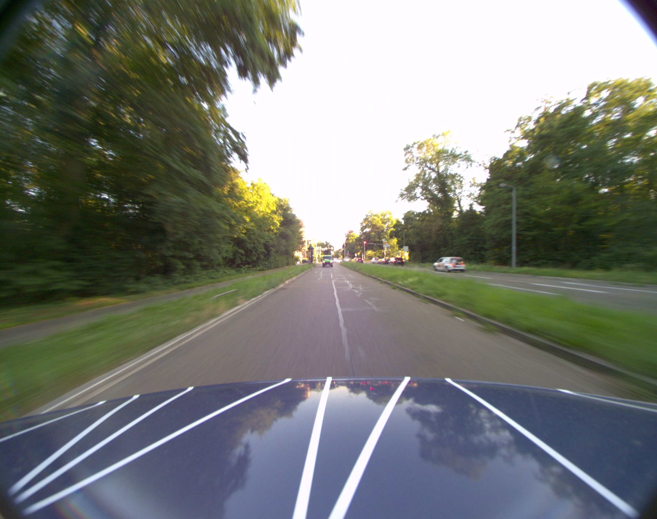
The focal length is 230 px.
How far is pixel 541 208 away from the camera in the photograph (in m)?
18.6

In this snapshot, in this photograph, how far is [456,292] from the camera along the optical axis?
8.43 m

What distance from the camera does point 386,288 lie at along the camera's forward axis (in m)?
12.2

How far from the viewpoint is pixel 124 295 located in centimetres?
1000

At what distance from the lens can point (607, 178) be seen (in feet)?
57.4

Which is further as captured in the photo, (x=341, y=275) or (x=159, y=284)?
(x=341, y=275)

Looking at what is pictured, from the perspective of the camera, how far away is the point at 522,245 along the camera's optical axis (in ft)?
78.0

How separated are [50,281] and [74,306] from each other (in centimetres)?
145

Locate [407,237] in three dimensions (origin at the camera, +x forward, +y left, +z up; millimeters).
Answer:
(50453, -17018, 5477)

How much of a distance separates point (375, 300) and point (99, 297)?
427 inches

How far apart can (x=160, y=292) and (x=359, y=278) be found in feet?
42.4

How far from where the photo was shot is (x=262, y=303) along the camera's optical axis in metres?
9.02

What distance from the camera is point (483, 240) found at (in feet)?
96.0

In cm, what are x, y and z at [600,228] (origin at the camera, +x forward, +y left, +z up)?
(1816, -2134, 264)

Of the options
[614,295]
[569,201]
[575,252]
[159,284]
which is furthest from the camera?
[575,252]

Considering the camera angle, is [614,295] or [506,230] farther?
[506,230]

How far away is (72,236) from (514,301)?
14883 millimetres

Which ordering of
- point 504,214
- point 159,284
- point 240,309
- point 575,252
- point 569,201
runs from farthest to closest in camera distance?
point 504,214 → point 575,252 → point 569,201 → point 159,284 → point 240,309

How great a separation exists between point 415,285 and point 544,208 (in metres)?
18.0

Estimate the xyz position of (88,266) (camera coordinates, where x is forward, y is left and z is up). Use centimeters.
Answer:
(852, 891, -16)

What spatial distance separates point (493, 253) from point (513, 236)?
4181 mm

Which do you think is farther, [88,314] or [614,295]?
[614,295]

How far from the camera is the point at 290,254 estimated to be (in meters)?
48.5
